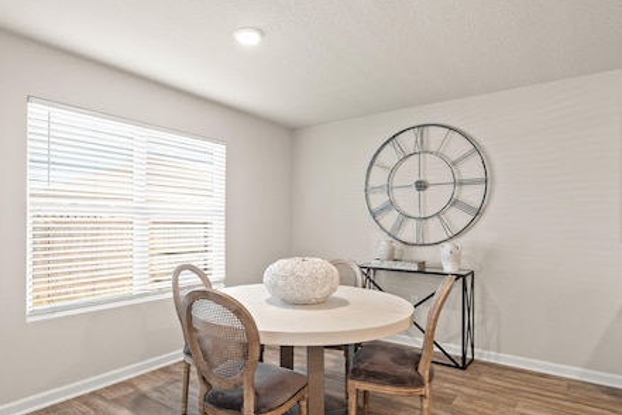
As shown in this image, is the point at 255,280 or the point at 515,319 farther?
the point at 255,280

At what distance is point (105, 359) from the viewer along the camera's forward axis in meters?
2.79

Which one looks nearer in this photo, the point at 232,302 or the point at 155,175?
the point at 232,302

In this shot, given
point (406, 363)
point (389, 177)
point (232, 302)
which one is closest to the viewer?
point (232, 302)

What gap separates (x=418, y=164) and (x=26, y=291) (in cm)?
338

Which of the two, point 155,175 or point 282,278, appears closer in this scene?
point 282,278

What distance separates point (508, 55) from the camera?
113 inches

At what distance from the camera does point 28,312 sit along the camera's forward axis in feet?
7.88

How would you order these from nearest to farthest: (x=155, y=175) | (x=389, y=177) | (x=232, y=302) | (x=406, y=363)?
1. (x=232, y=302)
2. (x=406, y=363)
3. (x=155, y=175)
4. (x=389, y=177)

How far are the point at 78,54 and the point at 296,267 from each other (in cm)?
213

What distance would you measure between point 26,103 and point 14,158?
14.3 inches

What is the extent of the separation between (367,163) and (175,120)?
1.99m

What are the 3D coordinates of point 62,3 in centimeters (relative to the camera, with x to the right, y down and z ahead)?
(-132, -108, 205)

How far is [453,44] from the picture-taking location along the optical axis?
2.67 m

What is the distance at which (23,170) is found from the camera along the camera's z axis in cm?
239

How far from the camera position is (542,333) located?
336 centimetres

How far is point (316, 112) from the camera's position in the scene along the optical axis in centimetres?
413

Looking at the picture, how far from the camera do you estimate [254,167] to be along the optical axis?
428 centimetres

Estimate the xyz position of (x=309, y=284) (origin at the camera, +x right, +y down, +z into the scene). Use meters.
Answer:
(-0.01, 0.43, 2.18)

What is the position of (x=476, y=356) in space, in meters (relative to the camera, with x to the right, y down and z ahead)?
(1.47, 1.34, 3.61)

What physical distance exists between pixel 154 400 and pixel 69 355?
0.67 m

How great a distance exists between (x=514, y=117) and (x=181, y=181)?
9.62ft

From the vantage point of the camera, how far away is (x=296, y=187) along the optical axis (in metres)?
4.76
